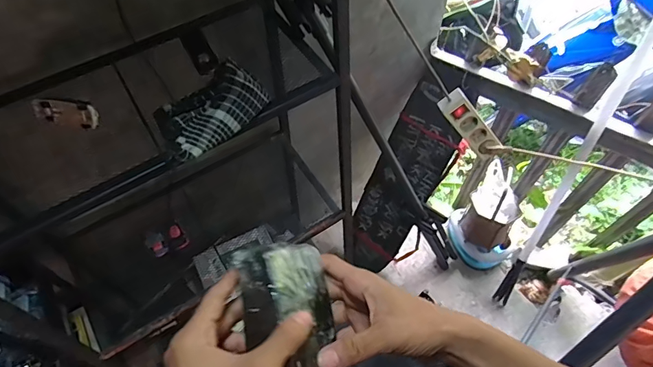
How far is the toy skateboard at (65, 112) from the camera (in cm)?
57.1
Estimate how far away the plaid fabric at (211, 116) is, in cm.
56.6
